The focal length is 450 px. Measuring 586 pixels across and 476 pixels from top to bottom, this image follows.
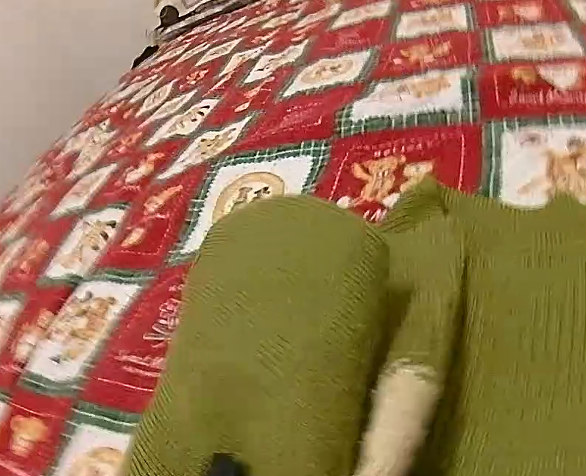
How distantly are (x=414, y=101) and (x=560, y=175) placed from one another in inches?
4.51

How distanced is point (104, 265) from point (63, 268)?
64mm

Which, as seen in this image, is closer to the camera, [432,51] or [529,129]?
[529,129]

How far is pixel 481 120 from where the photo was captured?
8.51 inches

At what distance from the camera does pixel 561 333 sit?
112 millimetres

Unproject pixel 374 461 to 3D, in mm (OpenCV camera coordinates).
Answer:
(19, 50, 93)

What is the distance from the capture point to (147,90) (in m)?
0.75

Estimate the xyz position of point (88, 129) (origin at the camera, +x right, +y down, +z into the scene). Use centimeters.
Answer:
(-38.1, -22.6, 78.8)

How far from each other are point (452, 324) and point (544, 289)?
3.4cm

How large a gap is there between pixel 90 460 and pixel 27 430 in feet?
0.23

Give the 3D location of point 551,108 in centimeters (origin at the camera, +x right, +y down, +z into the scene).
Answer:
(13.0, -7.5, 20.1)

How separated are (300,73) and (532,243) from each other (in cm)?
29.9

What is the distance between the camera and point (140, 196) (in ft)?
1.11

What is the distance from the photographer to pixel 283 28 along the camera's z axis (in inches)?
24.14

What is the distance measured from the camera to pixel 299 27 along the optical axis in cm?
56.8

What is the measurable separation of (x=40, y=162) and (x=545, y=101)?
0.93 m

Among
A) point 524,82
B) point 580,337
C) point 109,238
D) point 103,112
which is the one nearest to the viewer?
point 580,337

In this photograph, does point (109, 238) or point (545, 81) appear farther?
point (109, 238)

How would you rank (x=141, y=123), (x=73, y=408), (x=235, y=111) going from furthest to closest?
1. (x=141, y=123)
2. (x=235, y=111)
3. (x=73, y=408)

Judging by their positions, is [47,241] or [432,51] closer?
[432,51]

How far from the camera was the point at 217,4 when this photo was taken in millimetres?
1152

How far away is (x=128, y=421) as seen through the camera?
0.17 metres

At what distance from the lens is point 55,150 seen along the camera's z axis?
0.85 meters
